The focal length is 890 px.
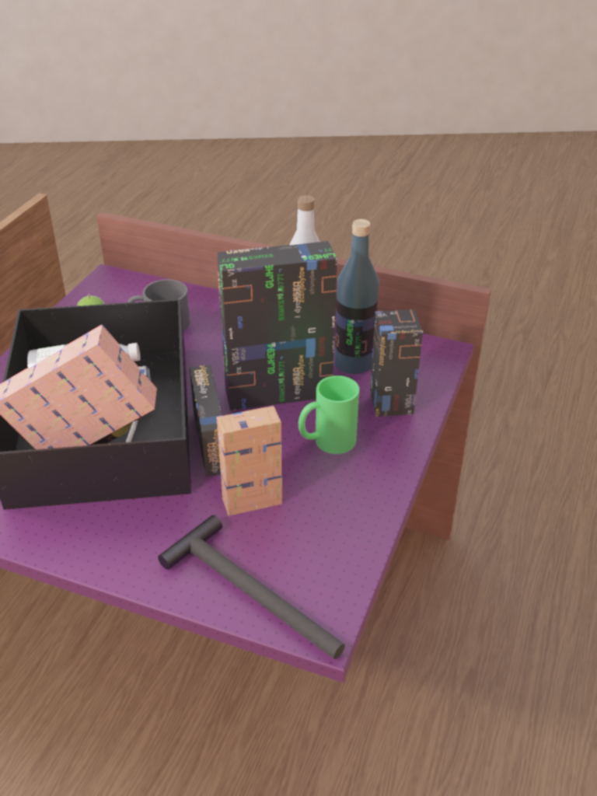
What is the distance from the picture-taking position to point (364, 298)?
63.16 inches

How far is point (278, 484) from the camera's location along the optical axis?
1415 millimetres

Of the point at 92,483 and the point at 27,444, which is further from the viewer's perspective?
the point at 27,444

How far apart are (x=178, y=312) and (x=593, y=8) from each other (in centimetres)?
295.6

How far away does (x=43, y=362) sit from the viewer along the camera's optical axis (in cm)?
139.9

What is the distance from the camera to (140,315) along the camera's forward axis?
1.70 metres

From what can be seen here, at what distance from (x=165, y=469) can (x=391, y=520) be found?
1.203 feet

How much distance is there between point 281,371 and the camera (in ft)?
5.23

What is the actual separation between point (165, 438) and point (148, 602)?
1.156 ft

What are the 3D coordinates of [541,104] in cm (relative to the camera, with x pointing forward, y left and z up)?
(404.4, -109.8, 132.6)

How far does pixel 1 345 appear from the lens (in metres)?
1.95

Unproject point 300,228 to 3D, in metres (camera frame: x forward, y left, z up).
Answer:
(1.645, -0.004, 0.312)

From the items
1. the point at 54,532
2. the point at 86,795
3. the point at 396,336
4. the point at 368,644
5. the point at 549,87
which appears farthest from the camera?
the point at 549,87

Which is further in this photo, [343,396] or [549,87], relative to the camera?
[549,87]

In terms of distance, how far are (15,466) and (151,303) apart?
448 mm

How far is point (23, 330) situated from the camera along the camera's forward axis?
1680 millimetres

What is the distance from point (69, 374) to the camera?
1363mm

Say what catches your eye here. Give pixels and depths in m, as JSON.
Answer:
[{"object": "mug", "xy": [333, 415], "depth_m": 1.485}]
